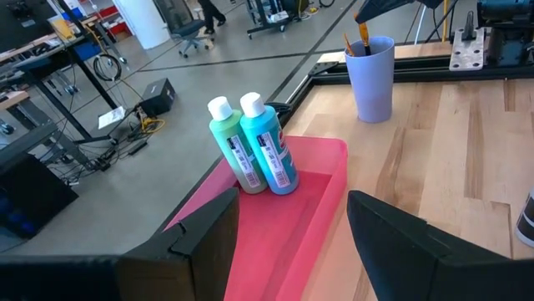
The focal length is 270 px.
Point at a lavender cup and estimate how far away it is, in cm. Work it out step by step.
Location: (371, 75)
Opposite edges: (369, 39), (369, 122)
Apparent size = 122 - 39 = 83 px
Physical size: about 14.0 cm
Distance from the camera = focal length * physical size / apparent size = 270 * 14.0 / 83 = 45.5 cm
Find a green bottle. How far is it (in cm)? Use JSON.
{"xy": [232, 146], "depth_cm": 37.9}
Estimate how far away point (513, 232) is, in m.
0.28
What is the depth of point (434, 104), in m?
0.47
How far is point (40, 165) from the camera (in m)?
2.05
